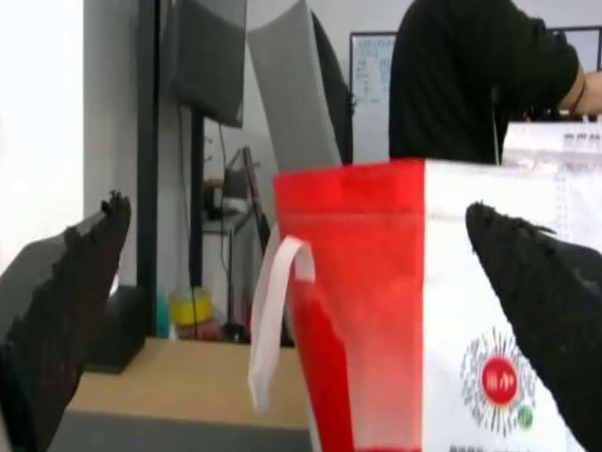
> What's the range from the camera to the bag near (464, 313), in meters?
0.253 meters
> Could you work out the distance between pixel (544, 432) and the bag near (464, 313), in meters?
0.070 meters
> What's the depth of pixel (75, 1) in this frame, in meters?
0.798 meters
> What's the as-the-crow-flies distance from pixel (199, 301) to pixel (292, 47), in meters?
0.966 meters
> Checking: how far is pixel (174, 407) from my camera right now, in meters?
0.617 meters
> Is pixel (199, 301) nearer the camera than pixel (544, 432), or is it the reverse?
pixel (544, 432)
> Who's farther from the camera here, pixel (554, 51) or pixel (292, 47)?
pixel (292, 47)
> What is the distance between the camera and pixel (553, 106), in meters?
1.090 meters
